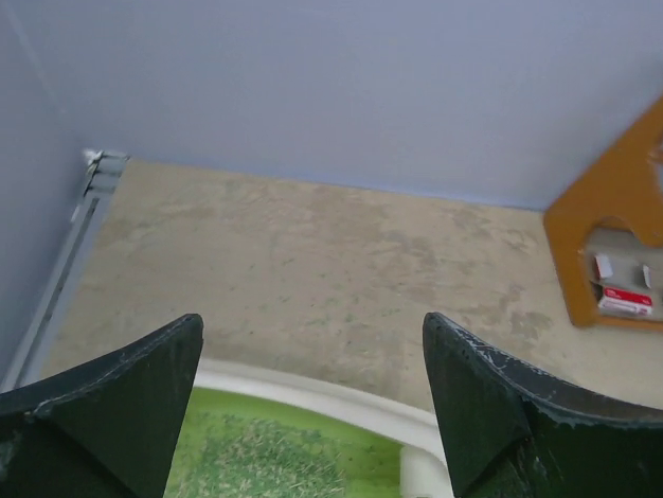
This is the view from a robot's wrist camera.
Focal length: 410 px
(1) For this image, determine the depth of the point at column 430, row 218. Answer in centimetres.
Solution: 60.8 centimetres
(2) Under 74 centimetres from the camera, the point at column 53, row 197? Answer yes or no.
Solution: yes
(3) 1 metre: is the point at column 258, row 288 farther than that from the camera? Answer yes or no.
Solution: no
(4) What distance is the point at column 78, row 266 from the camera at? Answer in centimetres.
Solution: 50.7 centimetres
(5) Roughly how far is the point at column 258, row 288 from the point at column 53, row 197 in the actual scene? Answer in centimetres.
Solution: 29.0 centimetres
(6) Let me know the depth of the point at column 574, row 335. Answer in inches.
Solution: 21.2 inches
